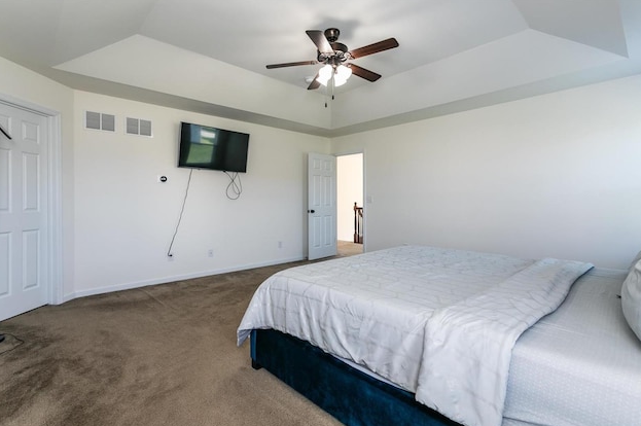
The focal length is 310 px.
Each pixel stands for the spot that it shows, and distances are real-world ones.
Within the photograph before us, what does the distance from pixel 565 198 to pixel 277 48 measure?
12.2 feet

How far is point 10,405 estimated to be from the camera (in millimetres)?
1669

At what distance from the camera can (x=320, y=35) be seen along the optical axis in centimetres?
248

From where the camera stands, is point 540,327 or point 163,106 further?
point 163,106

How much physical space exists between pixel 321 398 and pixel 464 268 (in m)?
1.33

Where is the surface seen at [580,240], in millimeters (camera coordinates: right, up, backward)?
(2910, -305, -3464)

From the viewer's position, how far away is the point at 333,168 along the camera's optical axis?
19.9 ft

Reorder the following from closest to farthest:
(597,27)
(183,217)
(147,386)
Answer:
1. (147,386)
2. (597,27)
3. (183,217)

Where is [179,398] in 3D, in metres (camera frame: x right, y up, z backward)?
(-0.80, -1.06, -1.75)

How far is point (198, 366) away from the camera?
2.08 metres

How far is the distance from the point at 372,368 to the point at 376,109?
4.06 meters

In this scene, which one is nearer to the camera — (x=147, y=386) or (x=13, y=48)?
(x=147, y=386)

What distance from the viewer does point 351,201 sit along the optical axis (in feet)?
29.2

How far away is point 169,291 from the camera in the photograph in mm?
3766

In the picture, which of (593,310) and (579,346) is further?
(593,310)

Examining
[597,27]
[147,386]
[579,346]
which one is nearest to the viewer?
[579,346]

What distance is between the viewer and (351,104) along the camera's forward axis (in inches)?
197

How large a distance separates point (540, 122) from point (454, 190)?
4.18 feet

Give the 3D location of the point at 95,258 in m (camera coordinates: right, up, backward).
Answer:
(-2.69, -0.55, -3.68)

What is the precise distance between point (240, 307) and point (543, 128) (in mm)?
4027

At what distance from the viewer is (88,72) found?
123 inches

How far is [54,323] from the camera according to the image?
2.79m

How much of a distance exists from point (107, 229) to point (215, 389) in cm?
287
